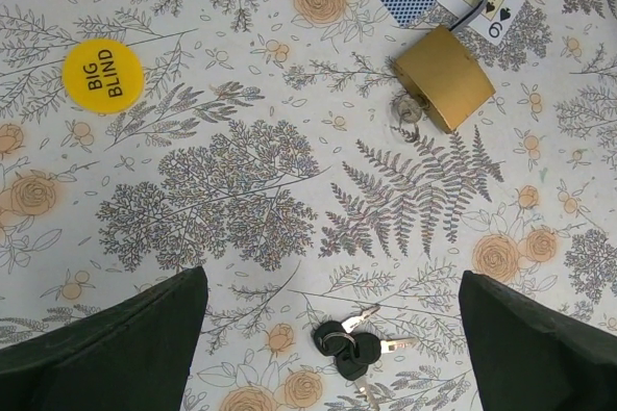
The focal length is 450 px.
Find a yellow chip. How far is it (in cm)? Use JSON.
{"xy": [102, 72], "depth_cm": 29.7}
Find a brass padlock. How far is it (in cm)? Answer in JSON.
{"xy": [440, 74], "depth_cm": 32.6}
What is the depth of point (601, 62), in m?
0.374
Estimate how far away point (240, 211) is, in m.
0.312
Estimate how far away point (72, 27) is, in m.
0.297
